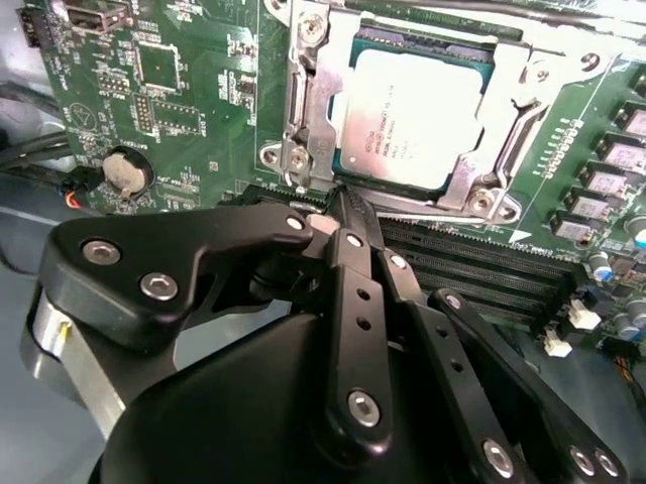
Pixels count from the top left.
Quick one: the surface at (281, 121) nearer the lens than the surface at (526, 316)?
yes
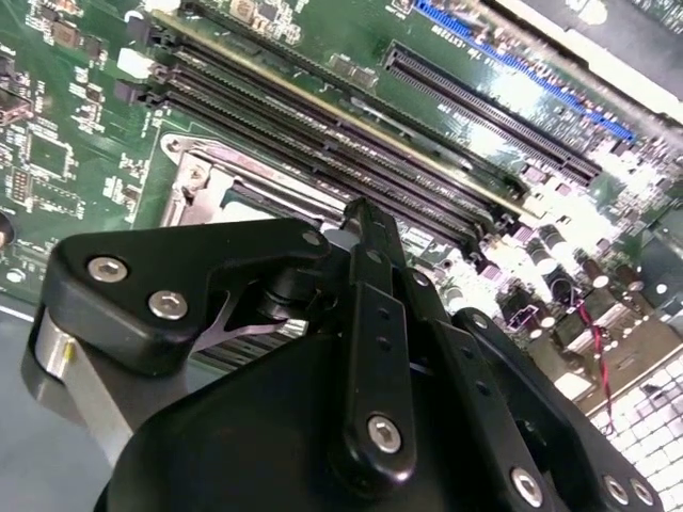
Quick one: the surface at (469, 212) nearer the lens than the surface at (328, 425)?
no
